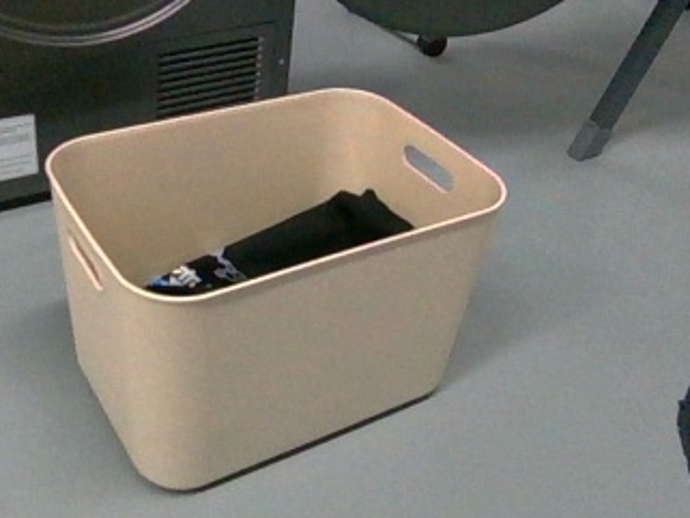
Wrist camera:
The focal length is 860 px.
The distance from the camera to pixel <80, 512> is 0.73 m.
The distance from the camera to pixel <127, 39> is 1.05 m.
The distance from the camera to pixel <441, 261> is 0.77 m.
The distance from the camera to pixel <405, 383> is 0.85 m.
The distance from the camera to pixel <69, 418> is 0.82 m.
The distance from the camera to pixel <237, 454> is 0.76 m.
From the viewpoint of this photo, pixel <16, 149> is 1.05 m away.
